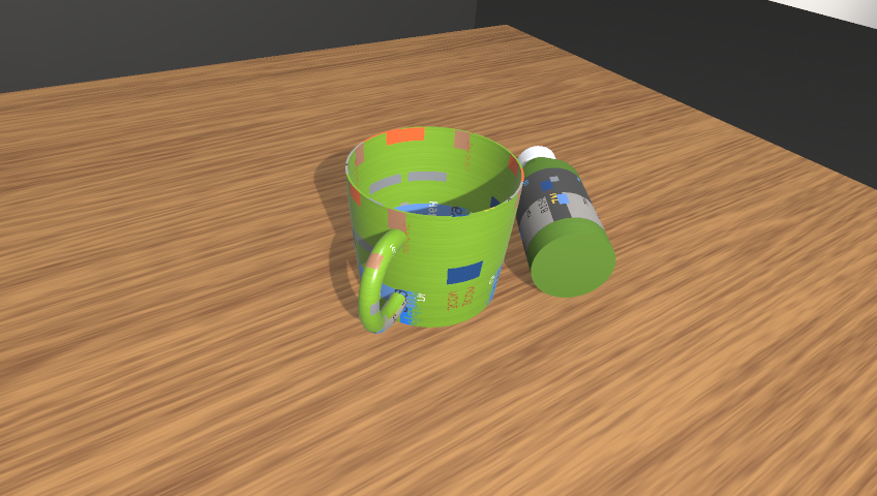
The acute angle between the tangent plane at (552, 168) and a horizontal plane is 5°.
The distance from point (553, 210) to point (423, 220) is 0.101 m.
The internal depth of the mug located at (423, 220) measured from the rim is 0.075 m.
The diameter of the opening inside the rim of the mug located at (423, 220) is 0.092 m.
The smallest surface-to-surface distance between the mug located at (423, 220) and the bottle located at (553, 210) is 0.014 m.
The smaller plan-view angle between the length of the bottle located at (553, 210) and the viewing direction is 5°.
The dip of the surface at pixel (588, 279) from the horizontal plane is 90°.
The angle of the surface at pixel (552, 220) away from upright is 58°.
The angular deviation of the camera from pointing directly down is 52°.
